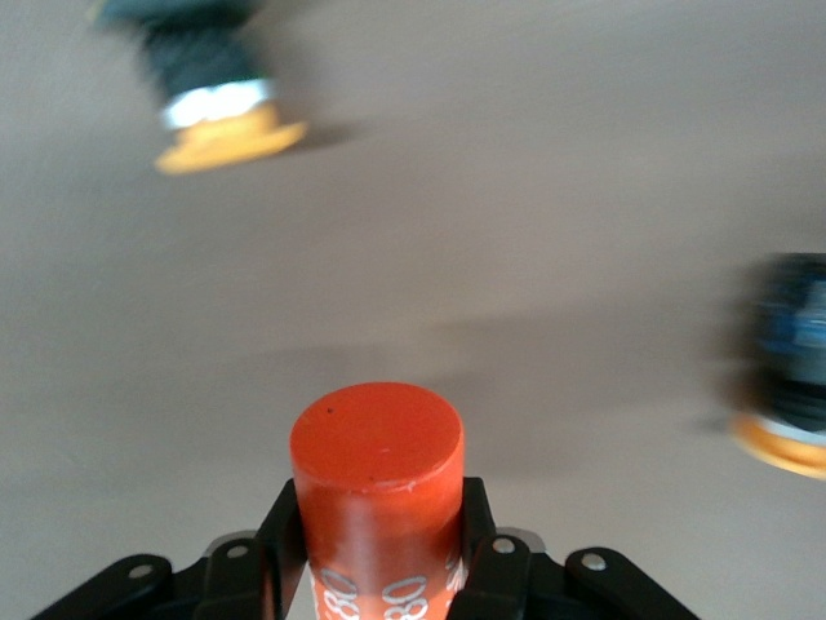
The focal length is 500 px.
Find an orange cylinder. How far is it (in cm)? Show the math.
Location: (377, 448)
Edges: (298, 501), (461, 501)
Size in the image = 461 - 298 = 163 px
True size ≈ 4.1 cm
Distance = focal length * true size / size in the image = 500 * 4.1 / 163 = 12.6 cm
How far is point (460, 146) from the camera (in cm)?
16.1
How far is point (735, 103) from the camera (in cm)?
15.5
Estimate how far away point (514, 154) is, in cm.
16.2
